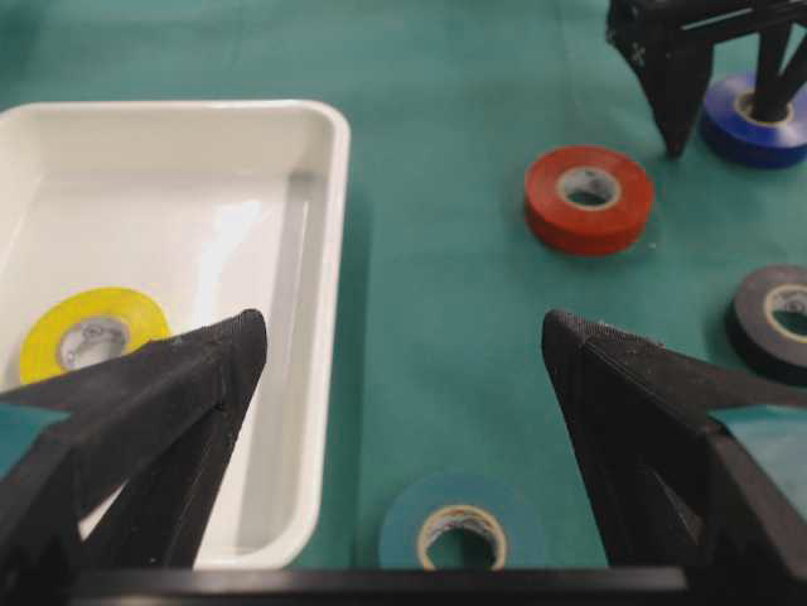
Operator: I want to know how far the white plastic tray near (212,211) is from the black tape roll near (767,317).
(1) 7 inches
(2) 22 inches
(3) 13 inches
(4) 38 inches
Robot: 3
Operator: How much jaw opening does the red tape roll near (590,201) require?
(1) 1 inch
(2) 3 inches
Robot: 2
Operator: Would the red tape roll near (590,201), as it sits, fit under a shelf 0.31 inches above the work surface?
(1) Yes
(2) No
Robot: 2
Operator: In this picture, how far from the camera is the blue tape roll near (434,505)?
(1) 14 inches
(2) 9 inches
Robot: 1
